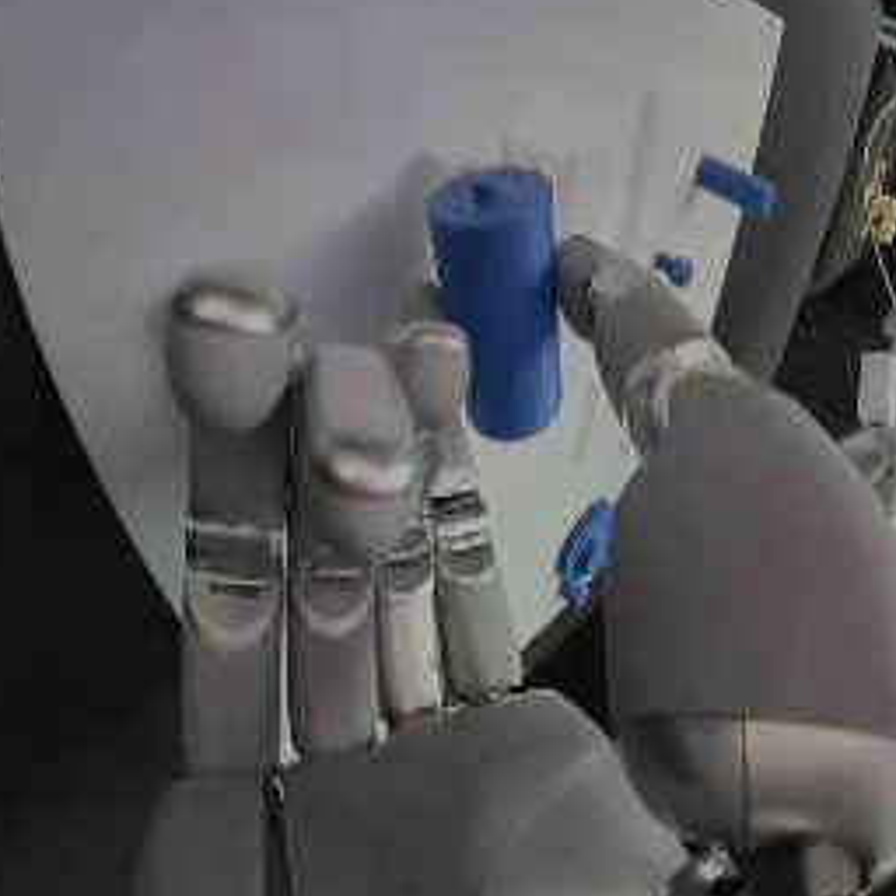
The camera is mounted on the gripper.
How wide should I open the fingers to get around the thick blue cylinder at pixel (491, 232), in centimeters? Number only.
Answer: 3.0
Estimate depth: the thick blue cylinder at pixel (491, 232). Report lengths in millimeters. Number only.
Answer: 112
